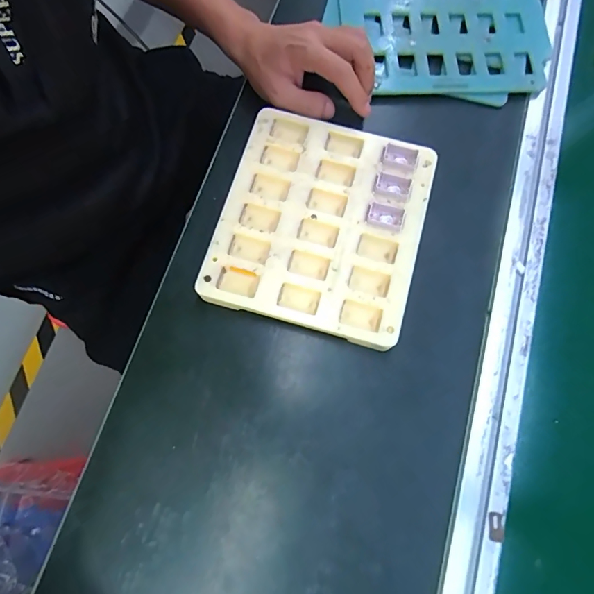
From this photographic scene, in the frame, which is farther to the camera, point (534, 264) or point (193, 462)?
point (534, 264)

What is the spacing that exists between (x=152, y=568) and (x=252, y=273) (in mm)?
245

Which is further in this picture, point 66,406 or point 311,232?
point 66,406

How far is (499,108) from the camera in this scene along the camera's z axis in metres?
0.438

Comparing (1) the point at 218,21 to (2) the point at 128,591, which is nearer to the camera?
(2) the point at 128,591

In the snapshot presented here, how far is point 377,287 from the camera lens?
0.356m

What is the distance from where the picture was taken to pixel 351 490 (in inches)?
12.93

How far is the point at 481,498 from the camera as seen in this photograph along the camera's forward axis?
325 millimetres

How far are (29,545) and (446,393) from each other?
0.477 m

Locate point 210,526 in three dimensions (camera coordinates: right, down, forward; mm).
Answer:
(-68, 182, 315)

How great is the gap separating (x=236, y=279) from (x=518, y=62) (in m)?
0.389

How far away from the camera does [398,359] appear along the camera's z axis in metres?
0.363

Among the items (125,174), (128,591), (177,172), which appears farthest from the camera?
(177,172)

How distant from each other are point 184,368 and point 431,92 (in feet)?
1.237

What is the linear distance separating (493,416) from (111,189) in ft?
1.409

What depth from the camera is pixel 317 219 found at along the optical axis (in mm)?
364

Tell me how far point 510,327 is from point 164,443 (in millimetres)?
321

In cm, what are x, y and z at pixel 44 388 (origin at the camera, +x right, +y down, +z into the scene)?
(-64.6, 23.5, 102.4)

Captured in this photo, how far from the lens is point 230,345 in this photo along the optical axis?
356 mm

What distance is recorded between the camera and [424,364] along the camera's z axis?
365mm

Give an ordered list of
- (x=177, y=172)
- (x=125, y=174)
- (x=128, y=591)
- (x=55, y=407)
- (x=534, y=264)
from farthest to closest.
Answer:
(x=55, y=407), (x=177, y=172), (x=125, y=174), (x=534, y=264), (x=128, y=591)

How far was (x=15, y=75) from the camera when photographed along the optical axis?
21.5cm

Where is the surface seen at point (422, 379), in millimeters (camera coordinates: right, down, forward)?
(113, 75, 358)
